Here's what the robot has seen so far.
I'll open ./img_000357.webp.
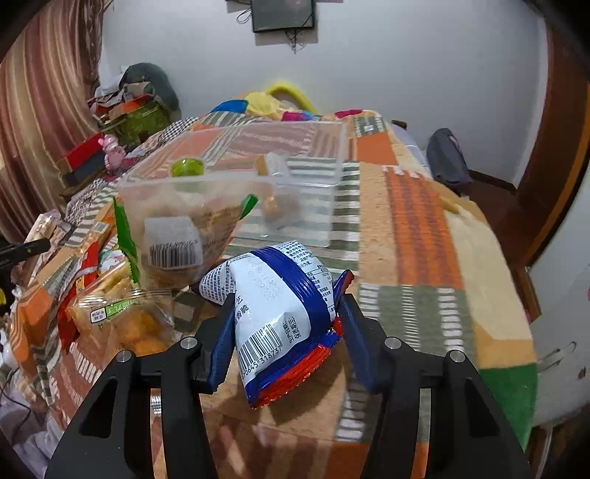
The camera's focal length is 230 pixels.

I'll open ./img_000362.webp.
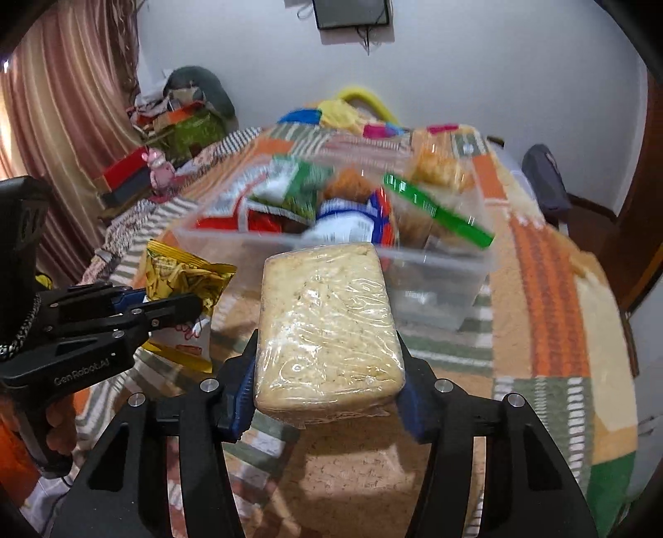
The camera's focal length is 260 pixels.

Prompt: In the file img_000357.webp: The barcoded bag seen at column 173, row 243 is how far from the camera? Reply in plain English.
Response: About 114 millimetres from the camera.

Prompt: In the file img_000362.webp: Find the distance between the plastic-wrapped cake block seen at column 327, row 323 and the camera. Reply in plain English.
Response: Roughly 94 millimetres.

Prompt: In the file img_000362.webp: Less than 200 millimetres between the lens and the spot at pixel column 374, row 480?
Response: yep

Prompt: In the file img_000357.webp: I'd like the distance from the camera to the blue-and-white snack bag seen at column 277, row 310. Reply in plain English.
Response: It's about 98 millimetres away.

